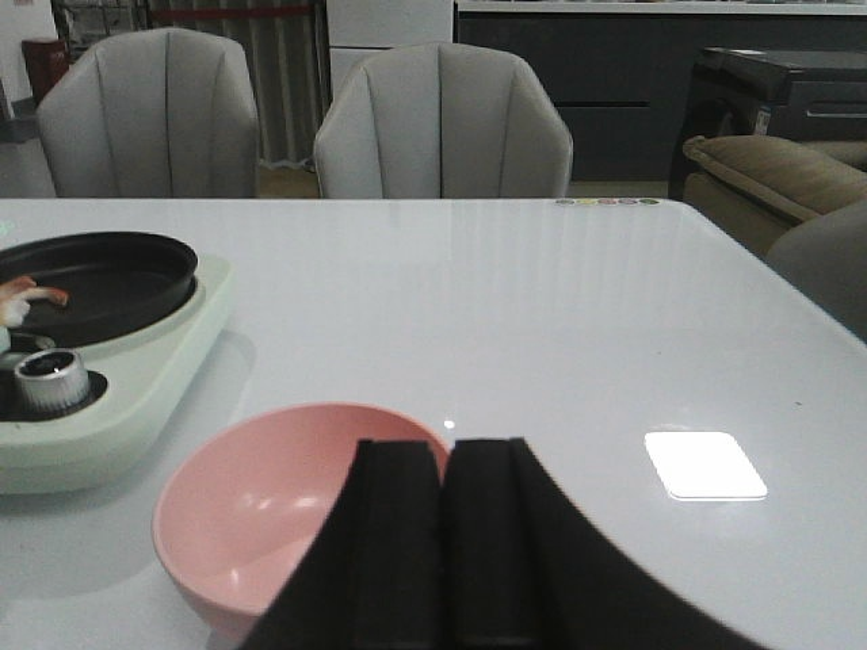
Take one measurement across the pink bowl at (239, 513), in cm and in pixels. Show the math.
Real size ≈ 13.1 cm
Edges: (174, 581), (383, 409)
Apparent size = √((383 − 174)² + (581 − 409)²) = 271 px
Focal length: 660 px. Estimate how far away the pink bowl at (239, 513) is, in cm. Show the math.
Depth = focal length × real size / apparent size = 660 × 13.1 / 271 = 31.9 cm
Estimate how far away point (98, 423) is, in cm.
34.8
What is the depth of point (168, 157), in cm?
151.0
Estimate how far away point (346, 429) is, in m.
0.36
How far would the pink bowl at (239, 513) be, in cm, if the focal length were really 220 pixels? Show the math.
Depth = focal length × real size / apparent size = 220 × 13.1 / 271 = 10.6 cm
